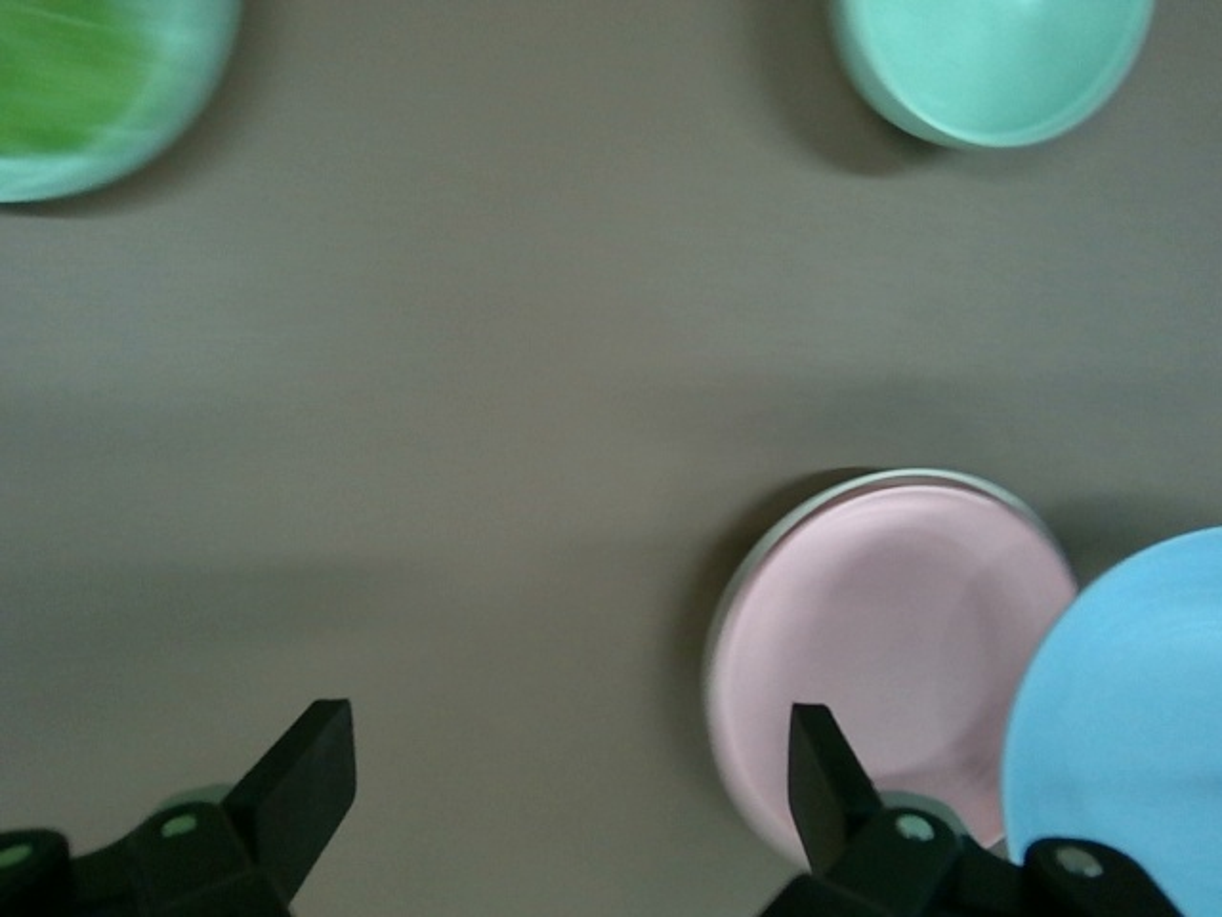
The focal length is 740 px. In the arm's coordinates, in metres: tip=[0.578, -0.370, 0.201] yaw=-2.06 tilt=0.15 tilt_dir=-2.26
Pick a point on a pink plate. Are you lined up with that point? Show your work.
Pink plate: at (898, 602)
Spot straight below the gripper: (536, 550)
Error right in the image ≈ 0.175 m
Error up in the image ≈ -0.030 m
Image right, in the arm's axes = (cos(yaw), sin(yaw)) = (cos(-2.06), sin(-2.06)) = (-0.470, -0.883)
Image up, in the arm's axes = (-sin(yaw), cos(yaw)) = (0.883, -0.470)
Move = error right × image right + error up × image up = 0.175 × (-0.470, -0.883) + (-0.030) × (0.883, -0.470) = (-0.109, -0.140) m
New position = tip + move = (0.578, -0.370) + (-0.109, -0.140) = (0.469, -0.510) m
Length of the move = √((-0.109)² + (-0.140)²) = 0.177 m
Lined up (within 0.02 m)? 0.177 ≥ 0.02, so no
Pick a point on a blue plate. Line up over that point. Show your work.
Blue plate: at (1114, 736)
Spot straight below the gripper: (536, 550)
Error right in the image ≈ 0.254 m
Error up in the image ≈ -0.084 m
Image right, in the arm's axes = (cos(yaw), sin(yaw)) = (cos(-2.06), sin(-2.06)) = (-0.470, -0.883)
Image up, in the arm's axes = (-sin(yaw), cos(yaw)) = (0.883, -0.470)
Move = error right × image right + error up × image up = 0.254 × (-0.470, -0.883) + (-0.084) × (0.883, -0.470) = (-0.194, -0.185) m
New position = tip + move = (0.578, -0.370) + (-0.194, -0.185) = (0.384, -0.555) m
Length of the move = √((-0.194)² + (-0.185)²) = 0.268 m
Lined up to begin with (within 0.02 m)? 0.268 ≥ 0.02, so no
